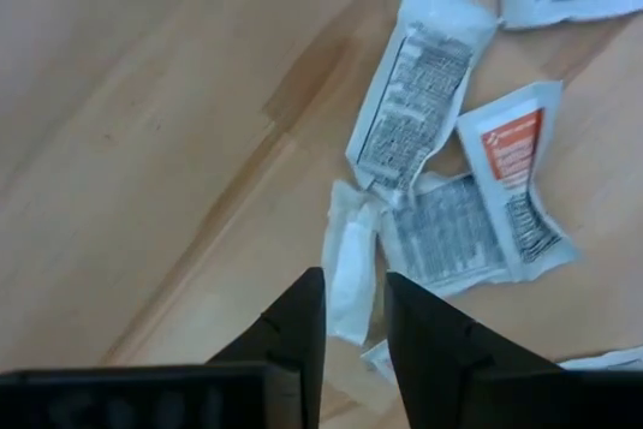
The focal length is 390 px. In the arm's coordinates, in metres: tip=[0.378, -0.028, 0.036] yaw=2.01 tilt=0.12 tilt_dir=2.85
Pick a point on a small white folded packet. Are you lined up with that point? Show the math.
Small white folded packet: pixel (353, 260)
Where the gripper would land: (347, 259)
Gap right in the picture ≈ 0.002 m
Gap up in the picture ≈ -0.001 m
Picture right, in the arm's axes = (cos(yaw), sin(yaw)) = (cos(2.01), sin(2.01)) = (-0.425, 0.905)
Picture up, in the arm's axes = (-sin(yaw), cos(yaw)) = (-0.905, -0.425)
Move = gap right × picture right + gap up × picture up = 0.002 × (-0.425, 0.905) + (-0.001) × (-0.905, -0.425) = (0.000, 0.002) m
Target = tip + move = (0.378, -0.028) + (0.000, 0.002) = (0.378, -0.026) m
Length of the move = √(0.000² + 0.002²) = 0.002 m
Lined up (within 0.02 m)? 0.002 < 0.02, so yes
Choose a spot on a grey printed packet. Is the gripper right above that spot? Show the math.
Grey printed packet: pixel (450, 232)
Where the gripper would land: (347, 259)
Gap right in the picture ≈ 0.034 m
Gap up in the picture ≈ 0.008 m
Picture right, in the arm's axes = (cos(yaw), sin(yaw)) = (cos(2.01), sin(2.01)) = (-0.425, 0.905)
Picture up, in the arm's axes = (-sin(yaw), cos(yaw)) = (-0.905, -0.425)
Move = gap right × picture right + gap up × picture up = 0.034 × (-0.425, 0.905) + 0.008 × (-0.905, -0.425) = (-0.022, 0.027) m
Target = tip + move = (0.378, -0.028) + (-0.022, 0.027) = (0.356, -0.001) m
Length of the move = √((-0.022)² + 0.027²) = 0.035 m
Lined up (within 0.02 m)? 0.035 ≥ 0.02, so no
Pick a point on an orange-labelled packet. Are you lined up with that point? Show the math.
Orange-labelled packet: pixel (516, 168)
Where the gripper would land: (347, 259)
Gap right in the picture ≈ 0.054 m
Gap up in the picture ≈ 0.030 m
Picture right, in the arm's axes = (cos(yaw), sin(yaw)) = (cos(2.01), sin(2.01)) = (-0.425, 0.905)
Picture up, in the arm's axes = (-sin(yaw), cos(yaw)) = (-0.905, -0.425)
Move = gap right × picture right + gap up × picture up = 0.054 × (-0.425, 0.905) + 0.030 × (-0.905, -0.425) = (-0.050, 0.036) m
Target = tip + move = (0.378, -0.028) + (-0.050, 0.036) = (0.328, 0.008) m
Length of the move = √((-0.050)² + 0.036²) = 0.062 m
Lined up (within 0.02 m)? 0.062 ≥ 0.02, so no
